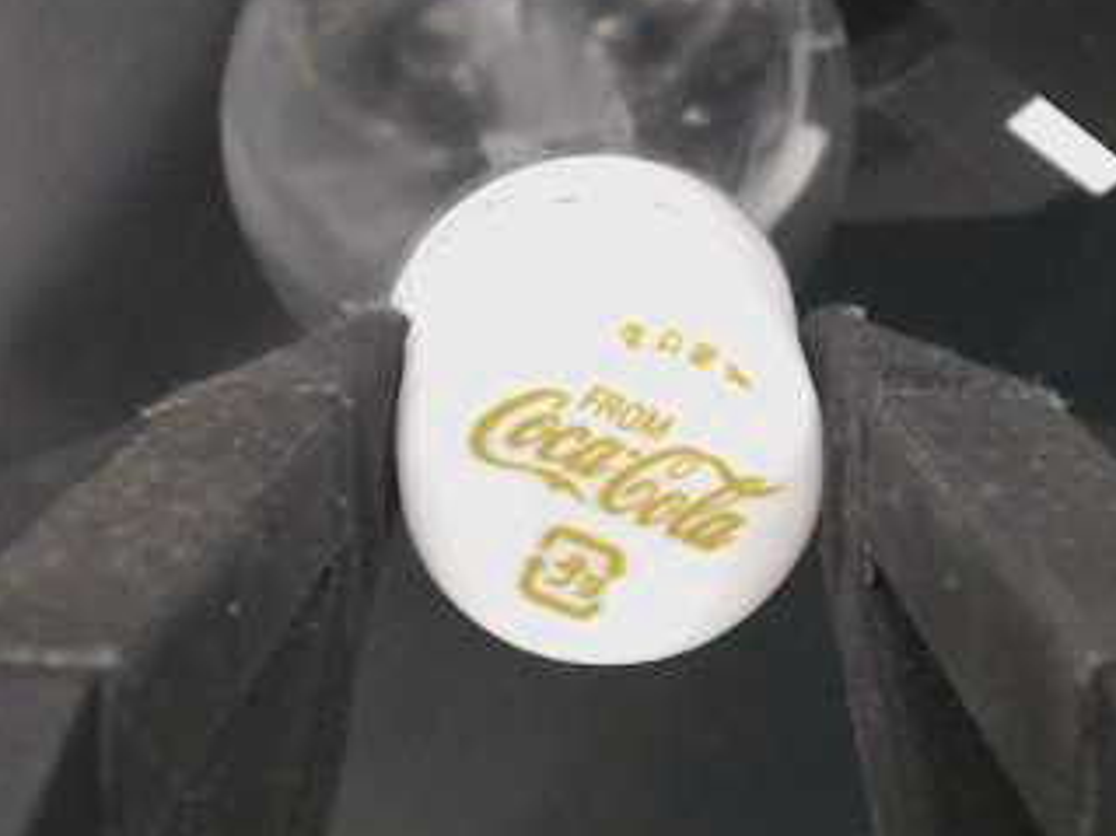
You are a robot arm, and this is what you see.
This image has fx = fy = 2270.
1. How much is the width of the cap? Use centimeters.
2.8 cm or so.
2. How far does the camera sit from the cap? Use centimeters.
About 14.9 cm.
